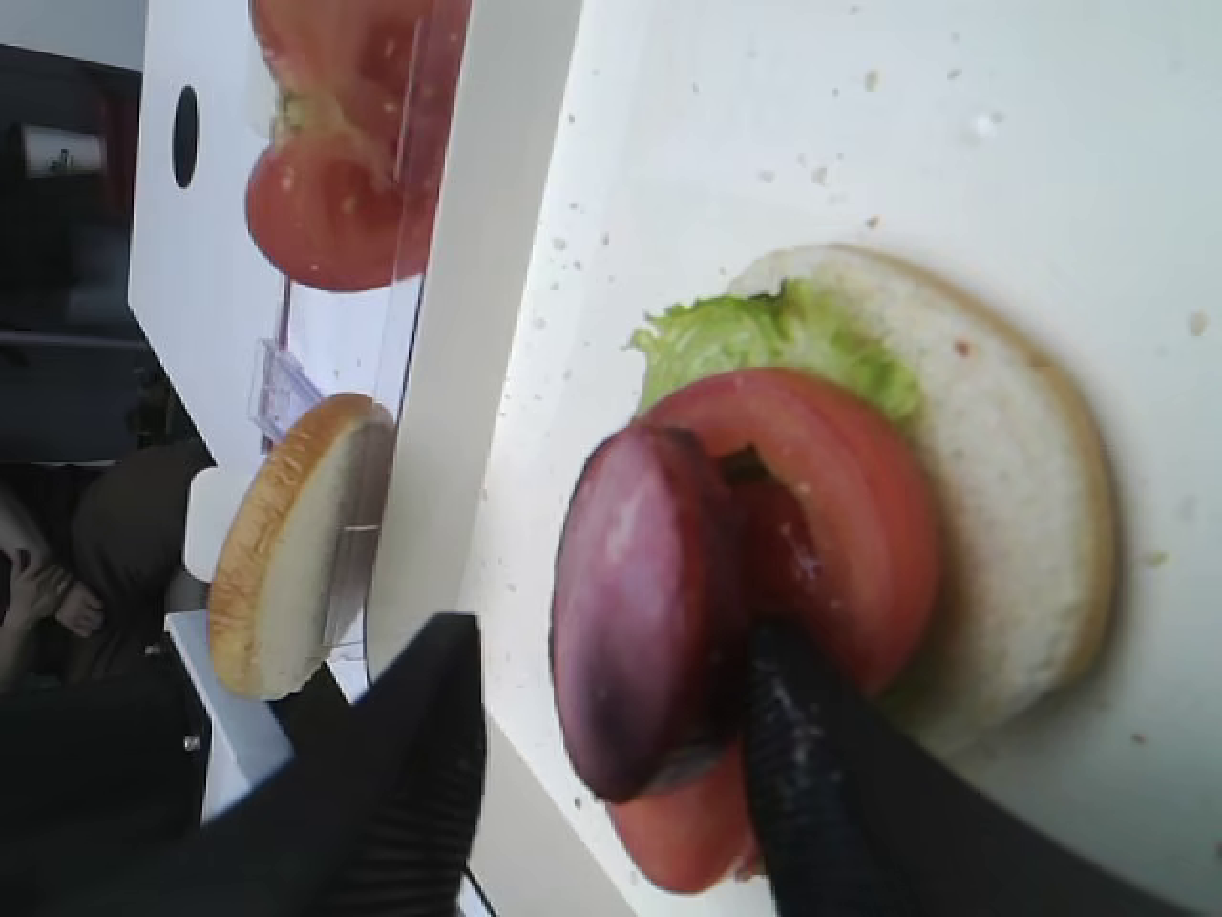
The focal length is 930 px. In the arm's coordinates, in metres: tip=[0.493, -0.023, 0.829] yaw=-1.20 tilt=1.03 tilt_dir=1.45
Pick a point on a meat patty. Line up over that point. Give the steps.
Meat patty: pixel (650, 612)
Spot straight below the gripper: (616, 687)
Error right in the picture ≈ 0.008 m
Error up in the picture ≈ 0.011 m
Picture right, in the arm's axes = (cos(yaw), sin(yaw)) = (cos(-1.20), sin(-1.20)) = (0.362, -0.932)
Picture up, in the arm's axes = (-sin(yaw), cos(yaw)) = (0.932, 0.362)
Move = error right × picture right + error up × picture up = 0.008 × (0.362, -0.932) + 0.011 × (0.932, 0.362) = (0.013, -0.003) m
Goal = tip + move = (0.493, -0.023) + (0.013, -0.003) = (0.506, -0.026) m
Distance to move = √(0.013² + (-0.003)²) = 0.013 m
Lined up already (within 0.02 m)? 0.013 < 0.02, so yes
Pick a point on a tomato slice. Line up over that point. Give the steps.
Tomato slice: pixel (841, 518)
Spot straight below the gripper: (616, 687)
Error right in the picture ≈ 0.016 m
Error up in the picture ≈ 0.022 m
Picture right, in the arm's axes = (cos(yaw), sin(yaw)) = (cos(-1.20), sin(-1.20)) = (0.362, -0.932)
Picture up, in the arm's axes = (-sin(yaw), cos(yaw)) = (0.932, 0.362)
Move = error right × picture right + error up × picture up = 0.016 × (0.362, -0.932) + 0.022 × (0.932, 0.362) = (0.026, -0.007) m
Goal = tip + move = (0.493, -0.023) + (0.026, -0.007) = (0.519, -0.030) m
Distance to move = √(0.026² + (-0.007)²) = 0.027 m
Lined up already (within 0.02 m)? 0.027 ≥ 0.02, so no
